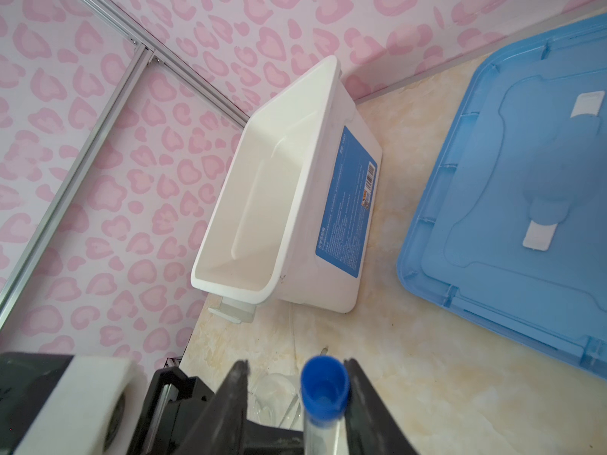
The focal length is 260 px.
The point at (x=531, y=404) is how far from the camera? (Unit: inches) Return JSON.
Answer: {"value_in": 8.8}
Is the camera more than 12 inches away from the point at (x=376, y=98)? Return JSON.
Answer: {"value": true}
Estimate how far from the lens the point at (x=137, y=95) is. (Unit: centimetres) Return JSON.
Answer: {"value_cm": 66.3}
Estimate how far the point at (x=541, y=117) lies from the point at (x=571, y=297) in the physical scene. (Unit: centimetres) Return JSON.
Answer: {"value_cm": 18.9}
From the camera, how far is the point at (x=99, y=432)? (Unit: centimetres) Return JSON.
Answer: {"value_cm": 8.3}
